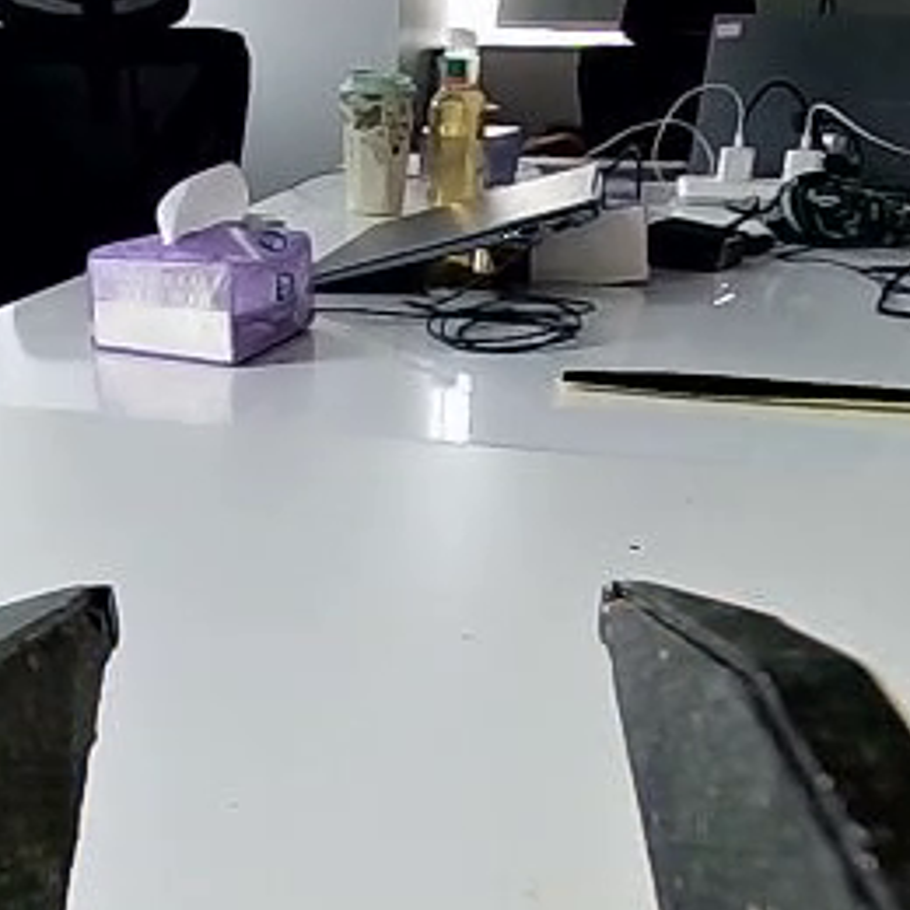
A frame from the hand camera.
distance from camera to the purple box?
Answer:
595mm.
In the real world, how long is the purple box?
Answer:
132mm.
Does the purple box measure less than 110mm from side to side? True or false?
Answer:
True.
